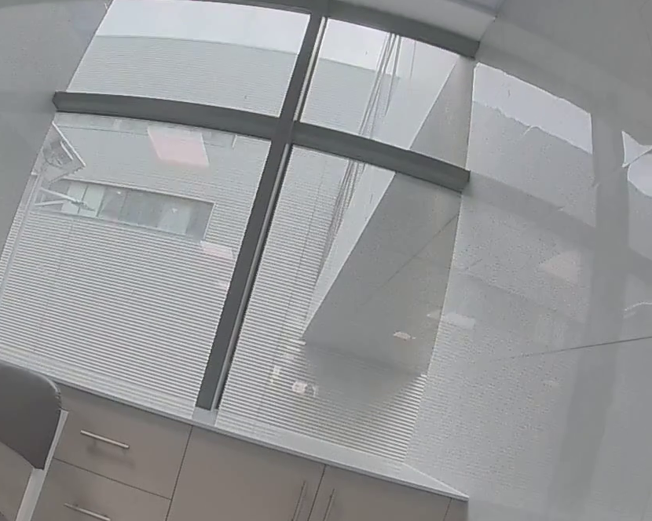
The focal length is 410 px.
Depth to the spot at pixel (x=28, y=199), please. 168 cm
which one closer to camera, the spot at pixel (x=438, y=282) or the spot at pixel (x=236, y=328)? the spot at pixel (x=236, y=328)
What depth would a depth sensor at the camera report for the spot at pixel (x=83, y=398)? 94 cm
